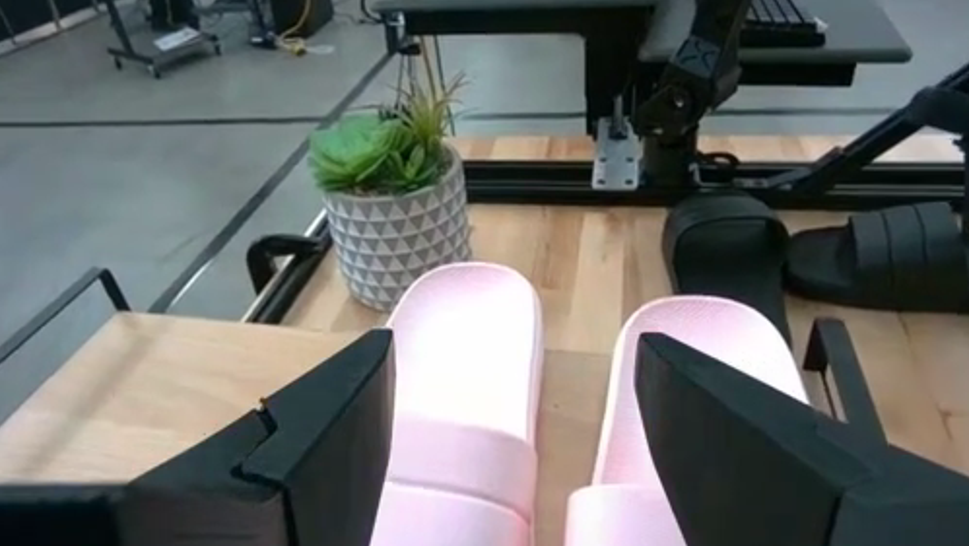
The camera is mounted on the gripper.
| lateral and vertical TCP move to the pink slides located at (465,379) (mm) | 8 left, 95 down |
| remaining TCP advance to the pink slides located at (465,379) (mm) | 145 |
